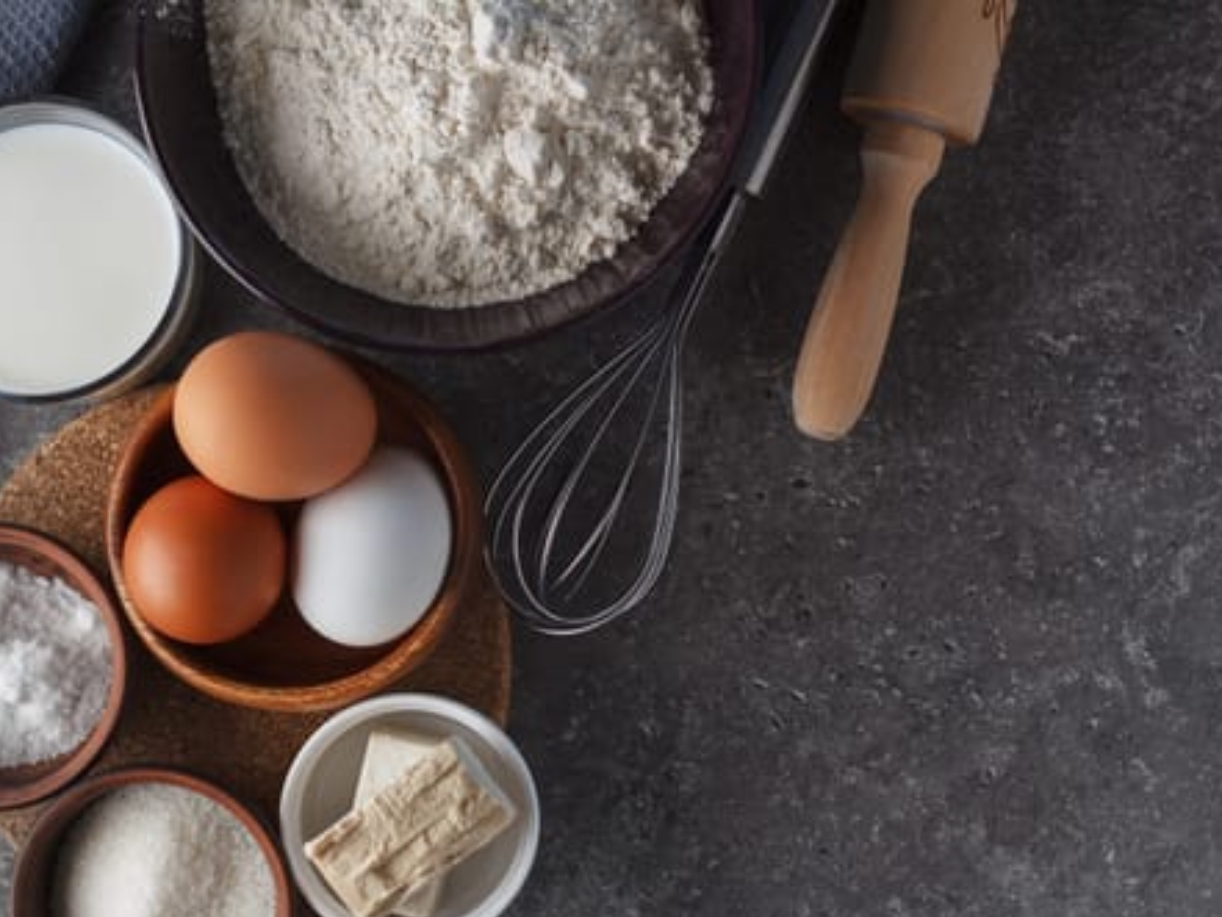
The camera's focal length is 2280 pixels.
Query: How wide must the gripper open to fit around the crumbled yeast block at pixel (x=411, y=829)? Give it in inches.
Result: 1.2
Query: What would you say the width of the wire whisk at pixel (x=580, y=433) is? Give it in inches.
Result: 2.0
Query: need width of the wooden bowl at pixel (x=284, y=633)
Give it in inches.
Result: 4.2
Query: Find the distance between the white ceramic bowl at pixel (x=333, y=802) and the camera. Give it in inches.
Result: 26.3
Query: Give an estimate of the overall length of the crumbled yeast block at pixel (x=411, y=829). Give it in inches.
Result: 2.1
